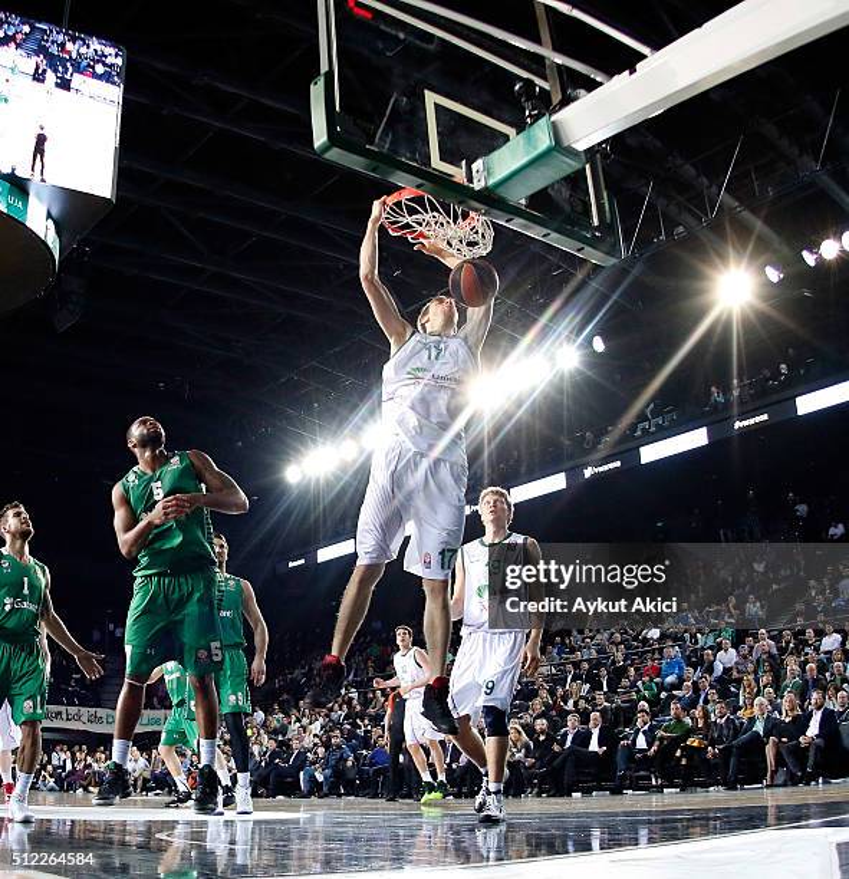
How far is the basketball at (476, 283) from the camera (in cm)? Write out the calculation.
Edge pixels: (448, 283), (498, 283)
Physical size ≈ 26.0 cm
Apparent size = 498 - 448 = 50 px
Focal length ≈ 1010 px
Distance from the camera = focal length · physical size / apparent size = 1010 · 26.0 / 50 = 525.2 cm
